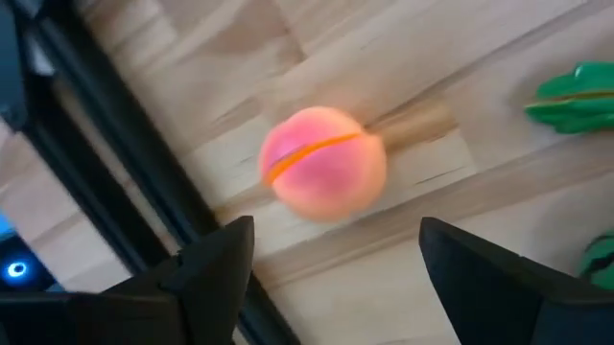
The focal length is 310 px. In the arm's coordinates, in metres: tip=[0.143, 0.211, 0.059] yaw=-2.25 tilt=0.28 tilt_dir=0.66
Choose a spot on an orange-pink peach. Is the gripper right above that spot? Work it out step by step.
Orange-pink peach: at (322, 157)
Spot straight below the gripper: (348, 205)
Error right in the image ≈ -0.011 m
Error up in the image ≈ 0.021 m
Image right, in the arm's axes = (cos(yaw), sin(yaw)) = (cos(-2.25), sin(-2.25)) = (-0.628, -0.778)
Image up, in the arm's axes = (-sin(yaw), cos(yaw)) = (0.778, -0.628)
Move = error right × image right + error up × image up = -0.011 × (-0.628, -0.778) + 0.021 × (0.778, -0.628) = (0.023, -0.005) m
New position = tip + move = (0.143, 0.211) + (0.023, -0.005) = (0.166, 0.206) m
Length of the move = √(0.023² + (-0.005)²) = 0.024 m
Lined up (within 0.02 m)? 0.024 ≥ 0.02, so no
